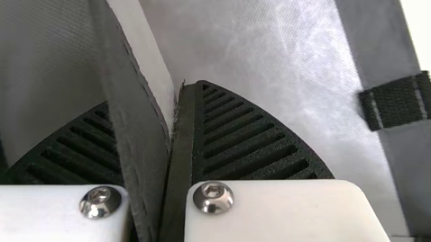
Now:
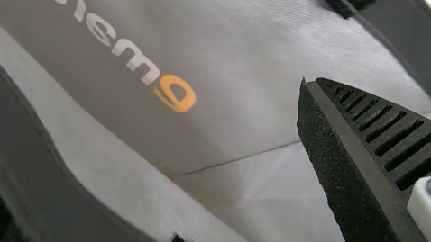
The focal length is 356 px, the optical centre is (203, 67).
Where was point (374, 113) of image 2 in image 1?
on the gripper
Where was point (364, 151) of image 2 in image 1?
on the gripper
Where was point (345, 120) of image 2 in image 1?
on the gripper
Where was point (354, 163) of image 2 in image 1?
on the gripper
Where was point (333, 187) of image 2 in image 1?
on the gripper
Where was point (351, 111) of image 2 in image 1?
on the gripper
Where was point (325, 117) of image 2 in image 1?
on the gripper
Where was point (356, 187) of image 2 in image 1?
on the gripper
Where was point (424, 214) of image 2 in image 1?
on the gripper
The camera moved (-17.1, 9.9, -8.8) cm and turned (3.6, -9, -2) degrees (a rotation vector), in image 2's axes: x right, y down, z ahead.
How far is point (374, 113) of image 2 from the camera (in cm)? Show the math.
Match in image 1: it moves with the camera, so can't triangulate
Estimated depth ≈ 9.0 cm
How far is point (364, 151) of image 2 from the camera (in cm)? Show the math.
Match in image 1: it moves with the camera, so can't triangulate
Estimated depth ≈ 7.9 cm
